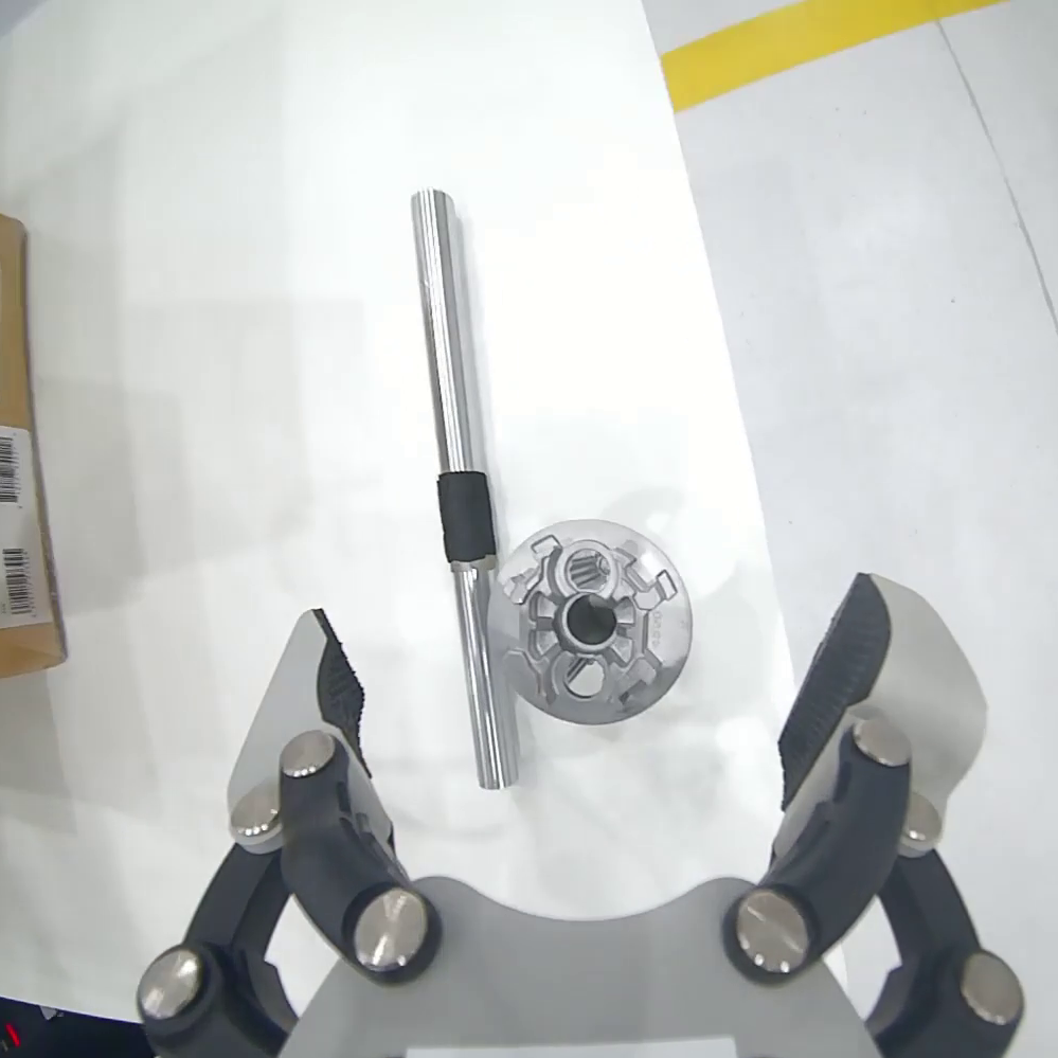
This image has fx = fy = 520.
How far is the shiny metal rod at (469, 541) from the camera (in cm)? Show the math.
Real size ≈ 23.2 cm
Edges: (426, 189), (500, 786)
Apparent size = √((500 - 426)² + (786 - 189)²) = 602 px
Distance = focal length × real size / apparent size = 520 × 23.2 / 602 = 20.0 cm
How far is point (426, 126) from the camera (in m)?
0.199
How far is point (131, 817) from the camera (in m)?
0.254
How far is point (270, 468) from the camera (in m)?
0.223
